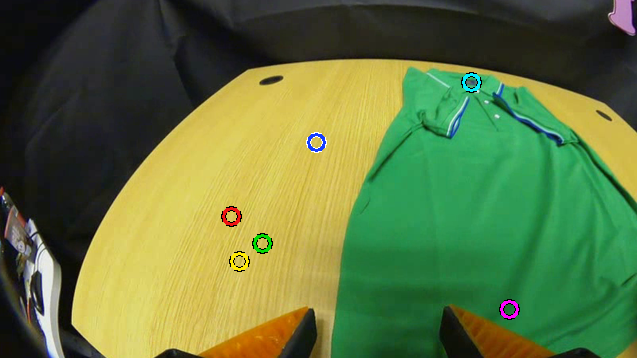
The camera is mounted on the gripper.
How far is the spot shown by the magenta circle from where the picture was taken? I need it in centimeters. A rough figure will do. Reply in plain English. It's roughly 12cm from the lens.
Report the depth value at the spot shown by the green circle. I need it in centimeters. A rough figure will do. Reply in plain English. The camera is 21cm from the spot shown by the green circle.
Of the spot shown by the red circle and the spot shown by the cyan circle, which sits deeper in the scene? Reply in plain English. The spot shown by the cyan circle is the farther one.
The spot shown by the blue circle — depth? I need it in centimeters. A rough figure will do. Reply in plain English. It's roughly 31cm from the lens.
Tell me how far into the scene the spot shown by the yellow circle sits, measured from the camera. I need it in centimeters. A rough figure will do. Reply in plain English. The spot shown by the yellow circle sits about 20cm away.
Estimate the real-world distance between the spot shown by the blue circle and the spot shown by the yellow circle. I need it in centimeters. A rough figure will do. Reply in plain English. Looks like 18cm.
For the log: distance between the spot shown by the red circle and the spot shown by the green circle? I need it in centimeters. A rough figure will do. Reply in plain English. About 5cm, straight-line.
